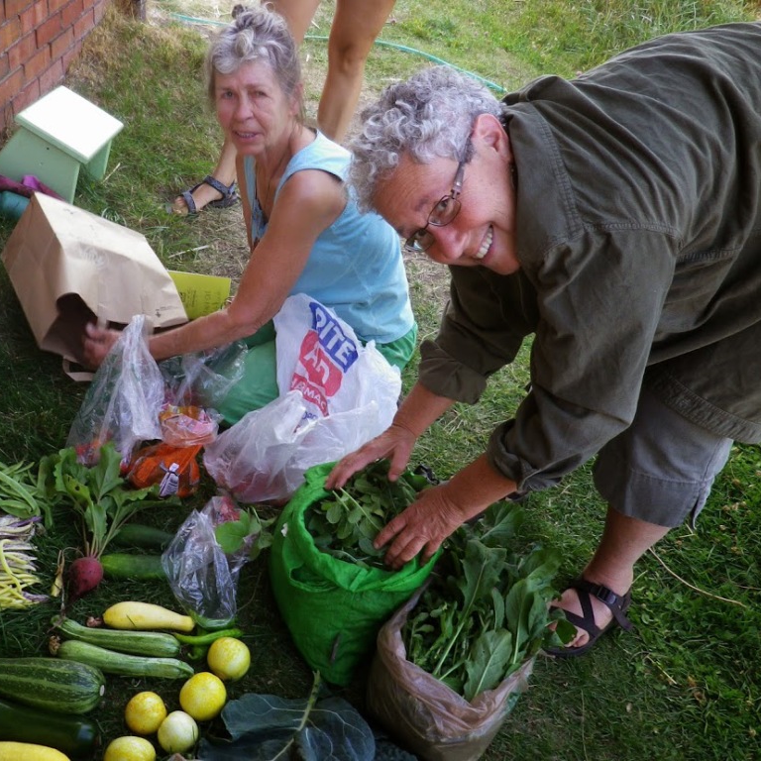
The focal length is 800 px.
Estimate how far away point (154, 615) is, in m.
2.10
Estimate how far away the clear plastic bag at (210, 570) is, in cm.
220.3
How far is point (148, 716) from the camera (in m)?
1.91
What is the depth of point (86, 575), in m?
2.12
